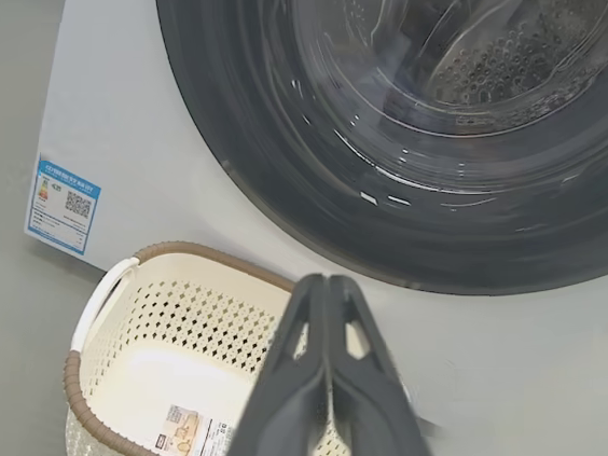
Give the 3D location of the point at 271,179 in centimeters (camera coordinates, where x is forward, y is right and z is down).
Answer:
(43.7, -2.6, -3.9)

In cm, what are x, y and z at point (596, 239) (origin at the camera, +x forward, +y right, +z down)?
(41.9, 23.6, 1.0)

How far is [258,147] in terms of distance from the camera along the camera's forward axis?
0.427 m

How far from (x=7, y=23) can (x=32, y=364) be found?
1.686 feet

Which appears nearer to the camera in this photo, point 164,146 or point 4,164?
point 164,146

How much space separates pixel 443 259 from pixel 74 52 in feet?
1.145

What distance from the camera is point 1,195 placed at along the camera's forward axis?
55.2cm

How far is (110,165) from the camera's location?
48.0cm

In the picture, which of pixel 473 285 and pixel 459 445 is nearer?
pixel 473 285

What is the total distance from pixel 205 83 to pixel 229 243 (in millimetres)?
157

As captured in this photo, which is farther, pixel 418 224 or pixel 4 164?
pixel 4 164

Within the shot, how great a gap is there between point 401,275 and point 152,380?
0.255 metres

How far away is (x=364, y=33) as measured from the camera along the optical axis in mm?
398

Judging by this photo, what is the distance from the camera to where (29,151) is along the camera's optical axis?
613 mm

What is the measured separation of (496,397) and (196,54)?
465 millimetres

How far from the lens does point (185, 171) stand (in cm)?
46.8

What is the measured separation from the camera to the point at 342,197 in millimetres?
443

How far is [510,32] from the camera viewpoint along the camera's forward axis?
38.6 cm

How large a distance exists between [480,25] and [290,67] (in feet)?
0.474

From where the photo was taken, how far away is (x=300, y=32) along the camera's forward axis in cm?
39.5

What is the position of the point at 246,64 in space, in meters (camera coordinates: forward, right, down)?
(0.400, -0.043, -0.123)
